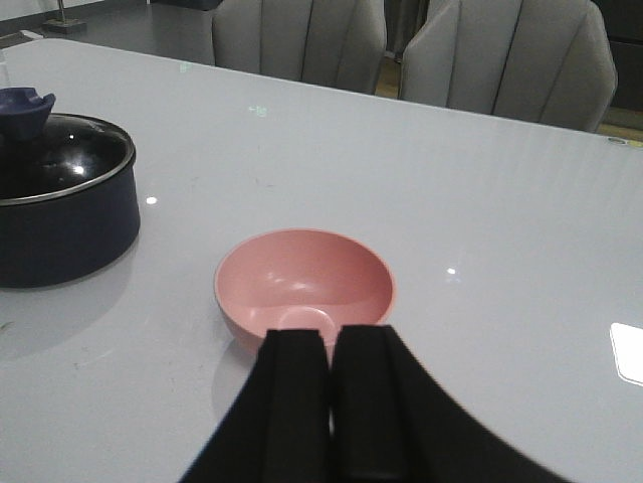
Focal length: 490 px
Prompt: If you measured straight from the spot at pixel x=29, y=83 to the spot at pixel x=207, y=344 with a ruler, what would you get? I need it in inches. Digits only.
Response: 27

Prompt: If you measured straight from the spot at pixel x=215, y=231 to the spot at pixel x=291, y=48 with a ruler, what would you get? I need it in inches. Digits only.
Response: 40

Prompt: If you measured straight from the spot at pixel x=346, y=57 to the spot at pixel x=396, y=208 with a ruler, what would you get? I need it in inches. Digits only.
Response: 33

